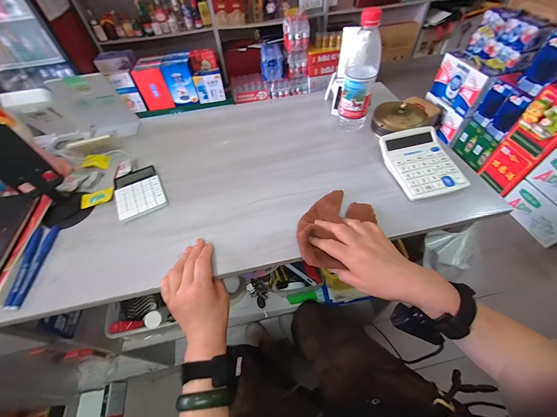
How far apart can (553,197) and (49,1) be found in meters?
3.06

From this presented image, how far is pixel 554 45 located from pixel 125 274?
2.00m

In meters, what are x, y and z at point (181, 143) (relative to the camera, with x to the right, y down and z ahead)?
(-0.231, -0.155, 0.571)

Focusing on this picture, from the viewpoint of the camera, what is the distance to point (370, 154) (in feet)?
1.72

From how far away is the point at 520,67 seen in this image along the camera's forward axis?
1.43 metres

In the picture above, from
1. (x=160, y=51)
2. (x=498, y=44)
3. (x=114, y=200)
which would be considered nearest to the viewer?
(x=114, y=200)

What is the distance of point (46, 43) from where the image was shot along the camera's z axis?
5.012 feet

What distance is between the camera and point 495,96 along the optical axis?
1.43 m

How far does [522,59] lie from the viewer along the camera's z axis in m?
1.40

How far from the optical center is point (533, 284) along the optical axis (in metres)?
1.34

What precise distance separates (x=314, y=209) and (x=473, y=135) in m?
1.79

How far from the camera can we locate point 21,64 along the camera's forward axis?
5.297 feet

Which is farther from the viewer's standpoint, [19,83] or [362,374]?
[19,83]

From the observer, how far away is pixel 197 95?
203.6 centimetres

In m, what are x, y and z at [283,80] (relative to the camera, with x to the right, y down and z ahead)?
(0.043, -1.167, 2.173)

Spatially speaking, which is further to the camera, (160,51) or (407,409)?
(160,51)

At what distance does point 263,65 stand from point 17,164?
211.4 cm

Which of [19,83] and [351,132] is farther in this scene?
[19,83]

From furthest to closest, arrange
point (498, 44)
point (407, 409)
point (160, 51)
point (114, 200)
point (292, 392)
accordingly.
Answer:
1. point (160, 51)
2. point (498, 44)
3. point (292, 392)
4. point (114, 200)
5. point (407, 409)

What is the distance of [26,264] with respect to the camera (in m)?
0.39

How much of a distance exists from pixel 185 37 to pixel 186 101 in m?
0.52

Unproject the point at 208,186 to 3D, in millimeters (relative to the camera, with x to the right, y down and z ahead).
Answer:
(-144, -44, 489)

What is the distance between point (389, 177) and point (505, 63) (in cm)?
178.5
